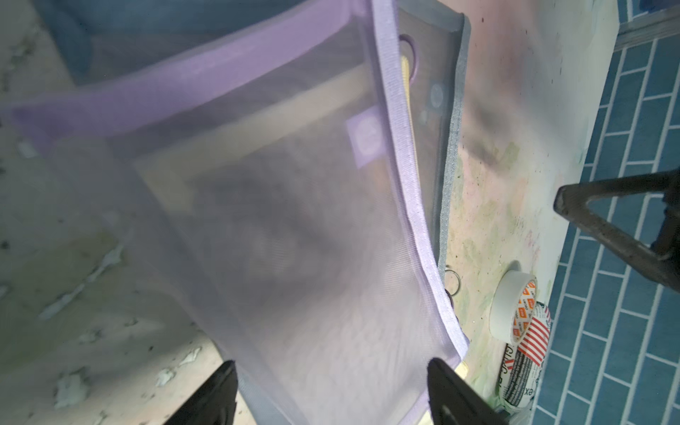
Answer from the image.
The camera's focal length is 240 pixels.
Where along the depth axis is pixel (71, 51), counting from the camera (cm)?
approx. 7.2cm
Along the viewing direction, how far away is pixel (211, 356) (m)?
approx. 0.111m
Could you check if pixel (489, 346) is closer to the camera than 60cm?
yep
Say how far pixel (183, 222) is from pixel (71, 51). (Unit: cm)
approx. 5.6cm
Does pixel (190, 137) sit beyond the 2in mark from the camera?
yep
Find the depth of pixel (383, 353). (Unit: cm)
approx. 16.9cm
